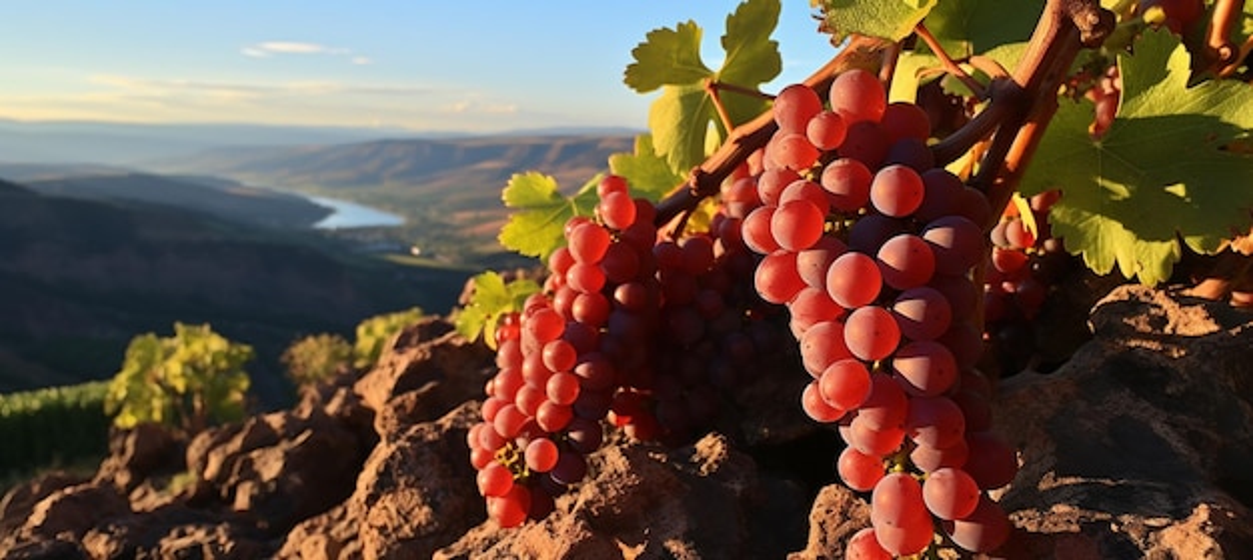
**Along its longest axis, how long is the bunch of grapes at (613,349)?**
18.4 cm

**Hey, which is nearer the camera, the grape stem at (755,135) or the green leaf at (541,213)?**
the grape stem

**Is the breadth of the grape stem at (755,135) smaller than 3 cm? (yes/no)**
yes

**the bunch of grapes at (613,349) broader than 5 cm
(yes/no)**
yes

